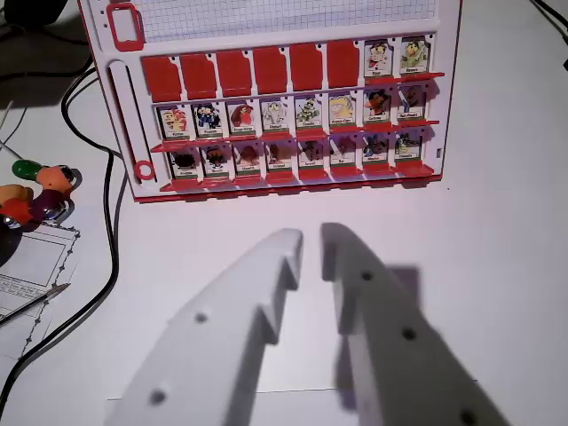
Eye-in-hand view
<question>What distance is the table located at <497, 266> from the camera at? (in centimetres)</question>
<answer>Roughly 27.4 centimetres.</answer>
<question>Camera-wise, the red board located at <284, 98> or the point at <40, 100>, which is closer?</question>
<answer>That's the red board located at <284, 98>.</answer>
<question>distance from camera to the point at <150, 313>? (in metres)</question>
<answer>Estimated at 0.274 metres.</answer>
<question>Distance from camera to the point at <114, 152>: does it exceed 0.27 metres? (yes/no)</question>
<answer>yes</answer>
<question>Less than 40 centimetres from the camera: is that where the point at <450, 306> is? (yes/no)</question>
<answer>yes</answer>
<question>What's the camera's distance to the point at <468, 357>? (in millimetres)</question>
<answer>Roughly 246 millimetres from the viewpoint.</answer>
